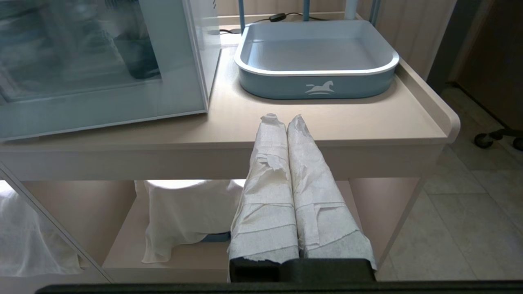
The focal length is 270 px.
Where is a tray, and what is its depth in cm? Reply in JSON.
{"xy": [315, 59], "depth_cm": 69.5}
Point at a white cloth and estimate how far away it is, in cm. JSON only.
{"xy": [37, 253], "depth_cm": 80.4}
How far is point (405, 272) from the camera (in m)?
1.143
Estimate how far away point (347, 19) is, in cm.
77.3
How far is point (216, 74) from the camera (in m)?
0.636
